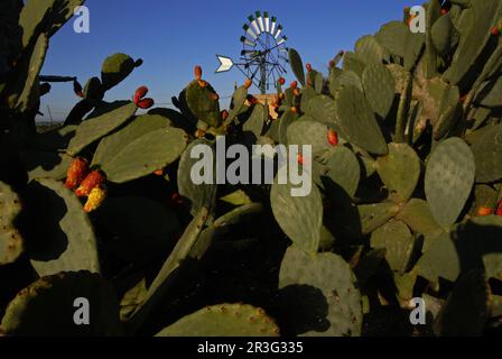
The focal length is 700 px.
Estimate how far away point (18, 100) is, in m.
1.655
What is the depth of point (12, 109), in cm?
166.3
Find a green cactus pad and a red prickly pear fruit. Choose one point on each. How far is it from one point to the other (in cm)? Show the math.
Green cactus pad: pixel (224, 322), depth ≈ 129.3 cm
Red prickly pear fruit: pixel (76, 173), depth ≈ 156.9 cm
Difference across the image ≈ 43.9 cm
Depth difference = 156.9 - 129.3 = 27.6 cm
Straight-line distance = sqrt(difference across the image^2 + depth difference^2) = sqrt(43.9^2 + 27.6^2) = 51.9 cm
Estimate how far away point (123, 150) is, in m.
1.659
